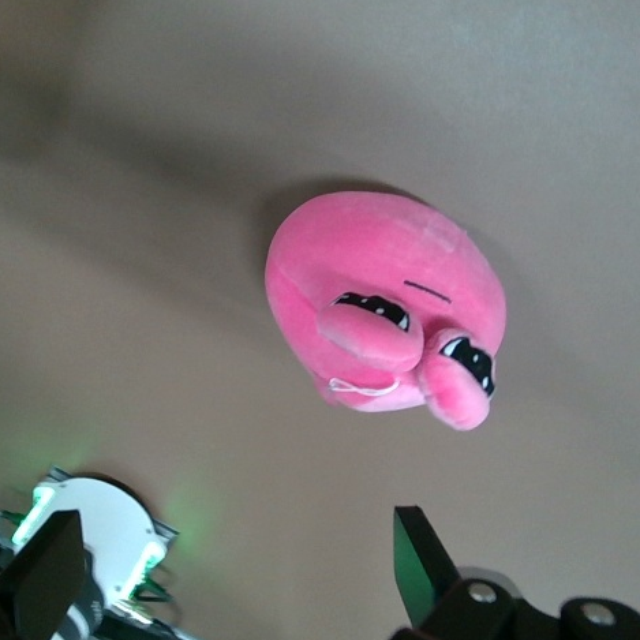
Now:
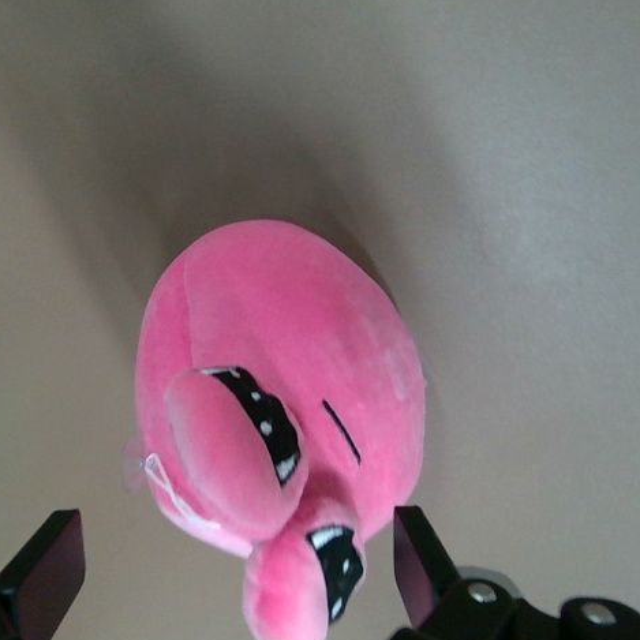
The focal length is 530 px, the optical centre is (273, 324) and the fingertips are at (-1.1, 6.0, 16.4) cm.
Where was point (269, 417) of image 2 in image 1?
[378, 305]
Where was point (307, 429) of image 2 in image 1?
[405, 301]
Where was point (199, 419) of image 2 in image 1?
[342, 324]
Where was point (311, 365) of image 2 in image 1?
[384, 266]
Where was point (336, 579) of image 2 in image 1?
[474, 366]
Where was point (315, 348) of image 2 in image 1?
[380, 256]
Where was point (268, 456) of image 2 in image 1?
[390, 322]
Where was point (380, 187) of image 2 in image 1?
[356, 134]
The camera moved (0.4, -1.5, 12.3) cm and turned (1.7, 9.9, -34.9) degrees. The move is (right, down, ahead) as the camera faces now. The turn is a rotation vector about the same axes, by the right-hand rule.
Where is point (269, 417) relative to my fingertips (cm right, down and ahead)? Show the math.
In image 1: (378, 305)
Lens distortion: small
Corrected for the turn = (378, 305) rotated by (-1.7, -9.9, 34.9) degrees = (278, 356)
Shift in y = 356 - 417 = -61 px
Pixels from centre = 356 - 324 = 32 px
Depth = (focal length · move down - pixels from centre · move ahead) / shift = (530 · (-1.5) - 32 · 12.3) / (-61) = (-795 - 393.6) / (-61) = -1188.6 / (-61) = 19.5 cm
Right of the camera = (x - centre x) · depth / focal length = (269 - 273) · 19.5 / 530 = -0.1 cm
Down from the camera = (y - centre y) · depth / focal length = (417 - 324) · 19.5 / 530 = 3.4 cm
Offset = (right, down, depth) - fingertips = (-0.1, 3.4, 19.5) - (-1.1, 6.0, 16.4) = (1.0, -2.6, 3.1) cm
Between the fingers? no
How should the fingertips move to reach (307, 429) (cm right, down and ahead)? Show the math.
In image 1: (405, 301)
Lens distortion: small
Corrected for the turn = (405, 301) rotated by (-1.7, -9.9, 34.9) degrees = (301, 367)
Shift in y = 367 - 429 = -62 px
Pixels from centre = 367 - 324 = 43 px
Depth = (focal length · move down - pixels from centre · move ahead) / shift = (530 · (-1.5) - 43 · 12.3) / (-62) = (-795 - 528.9) / (-62) = -1323.9 / (-62) = 21.4 cm
Right of the camera = (x - centre x) · depth / focal length = (307 - 273) · 21.4 / 530 = 1.4 cm
Down from the camera = (y - centre y) · depth / focal length = (429 - 324) · 21.4 / 530 = 4.2 cm
Offset = (right, down, depth) - fingertips = (1.4, 4.2, 21.4) - (-1.1, 6.0, 16.4) = (2.5, -1.8, 5.0) cm
Between the fingers? no
